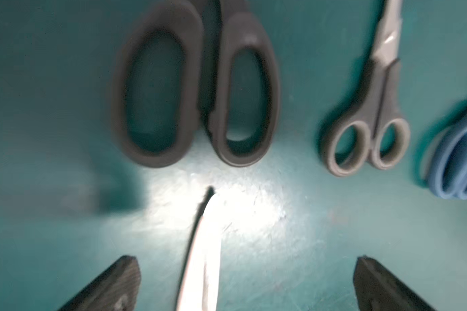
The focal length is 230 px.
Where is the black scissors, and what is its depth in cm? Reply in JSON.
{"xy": [175, 16], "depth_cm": 8.6}
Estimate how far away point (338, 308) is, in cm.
19.3
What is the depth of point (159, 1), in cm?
8.8
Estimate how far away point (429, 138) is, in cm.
16.4
